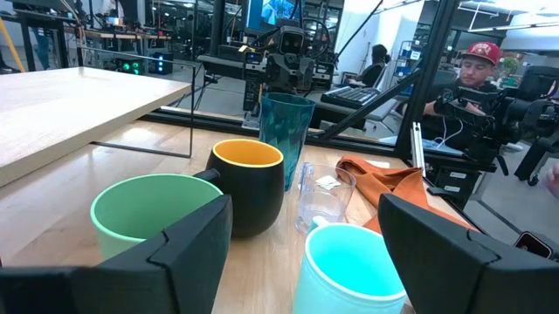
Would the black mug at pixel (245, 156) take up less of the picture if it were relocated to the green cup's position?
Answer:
no
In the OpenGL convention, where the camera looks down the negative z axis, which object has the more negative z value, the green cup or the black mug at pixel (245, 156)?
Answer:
the black mug
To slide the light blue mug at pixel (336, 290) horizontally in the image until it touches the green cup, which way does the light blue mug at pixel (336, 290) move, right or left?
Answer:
left
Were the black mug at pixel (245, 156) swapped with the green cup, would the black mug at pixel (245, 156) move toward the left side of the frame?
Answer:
yes
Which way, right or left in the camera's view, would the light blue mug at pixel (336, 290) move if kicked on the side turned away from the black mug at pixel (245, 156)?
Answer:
left
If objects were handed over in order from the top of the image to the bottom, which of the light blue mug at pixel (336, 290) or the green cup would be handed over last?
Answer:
the light blue mug
